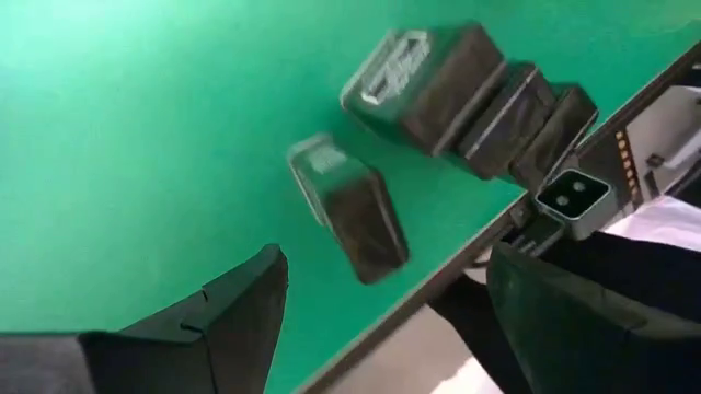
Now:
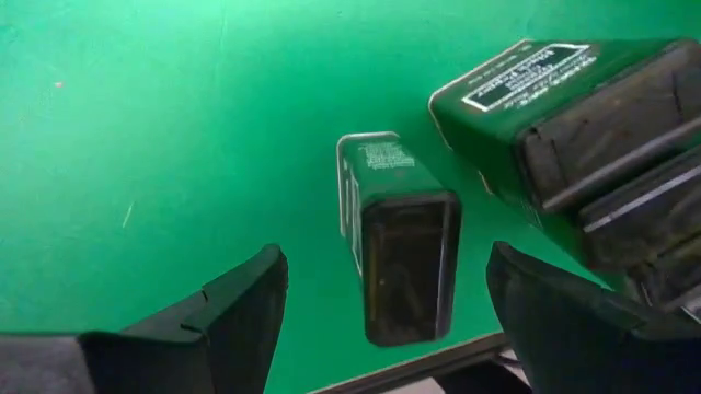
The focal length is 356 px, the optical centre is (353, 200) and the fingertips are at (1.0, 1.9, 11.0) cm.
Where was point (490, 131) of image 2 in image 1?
[383, 118]
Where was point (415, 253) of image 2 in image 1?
[365, 217]
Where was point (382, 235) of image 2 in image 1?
[341, 215]
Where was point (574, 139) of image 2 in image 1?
[430, 108]
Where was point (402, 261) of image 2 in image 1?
[359, 222]
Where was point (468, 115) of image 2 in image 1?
[368, 109]
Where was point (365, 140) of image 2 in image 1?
[307, 150]
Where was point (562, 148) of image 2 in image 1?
[425, 116]
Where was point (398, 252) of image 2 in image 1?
[354, 221]
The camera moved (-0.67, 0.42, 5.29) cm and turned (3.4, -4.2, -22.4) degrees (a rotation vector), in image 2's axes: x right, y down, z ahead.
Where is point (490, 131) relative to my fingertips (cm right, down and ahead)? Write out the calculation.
Same point in image 1: (383, 118)
Lens distortion: small
With the camera's turn undone = (383, 118) rotated by (-3.4, 4.2, 22.4) degrees = (433, 161)
Parallax in x = 433 - 490 = -57 px
Pixels from centre = 433 - 353 = 80 px
Depth = (focal length * move right - pixels from centre * move ahead) / parallax = (356 * (-0.67) - 80 * 5.29) / (-57) = (-238.52 - 423.2) / (-57) = -661.72 / (-57) = 11.6 cm
Right of the camera = (x - centre x) * depth / focal length = (490 - 353) * 11.6 / 356 = 4.5 cm
Down from the camera = (y - centre y) * depth / focal length = (131 - 200) * 11.6 / 356 = -2.2 cm
From the fingertips = (right, down, depth) - fingertips = (4.5, -2.2, 11.6) - (1.0, 1.9, 11.0) = (3.5, -4.1, 0.6) cm
Between the fingers? no
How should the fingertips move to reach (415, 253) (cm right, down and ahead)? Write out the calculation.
Same point in image 1: (365, 217)
Lens distortion: small
With the camera's turn undone = (365, 217) rotated by (-3.4, 4.2, 22.4) degrees = (379, 246)
Parallax in x = 379 - 415 = -36 px
Pixels from centre = 379 - 353 = 26 px
Depth = (focal length * move right - pixels from centre * move ahead) / parallax = (356 * (-0.67) - 26 * 5.29) / (-36) = (-238.52 - 137.54) / (-36) = -376.06 / (-36) = 10.4 cm
Right of the camera = (x - centre x) * depth / focal length = (415 - 353) * 10.4 / 356 = 1.8 cm
Down from the camera = (y - centre y) * depth / focal length = (253 - 200) * 10.4 / 356 = 1.5 cm
From the fingertips = (right, down, depth) - fingertips = (1.8, 1.5, 10.4) - (1.0, 1.9, 11.0) = (0.8, -0.4, -0.6) cm
Between the fingers? yes
